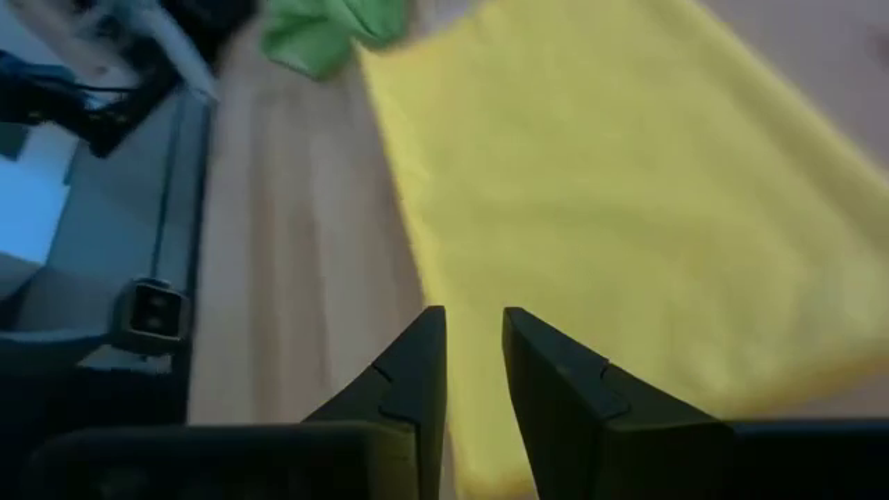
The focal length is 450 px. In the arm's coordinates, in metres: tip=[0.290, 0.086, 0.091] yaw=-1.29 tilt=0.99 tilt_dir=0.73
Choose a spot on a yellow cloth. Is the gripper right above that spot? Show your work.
Yellow cloth: pixel (641, 200)
Going straight down, the gripper lands at: (608, 395)
Gap right in the picture ≈ 0.030 m
Gap up in the picture ≈ 0.085 m
Picture right, in the arm's axes = (cos(yaw), sin(yaw)) = (cos(-1.29), sin(-1.29)) = (0.277, -0.961)
Picture up, in the arm's axes = (-sin(yaw), cos(yaw)) = (0.961, 0.277)
Move = gap right · picture right + gap up · picture up = 0.030 · (0.277, -0.961) + 0.085 · (0.961, 0.277) = (0.090, -0.005) m
New position = tip + move = (0.290, 0.086) + (0.090, -0.005) = (0.380, 0.081) m
Distance to move = √(0.090² + (-0.005)²) = 0.090 m
Lined up (within 0.02 m)? 0.090 ≥ 0.02, so no
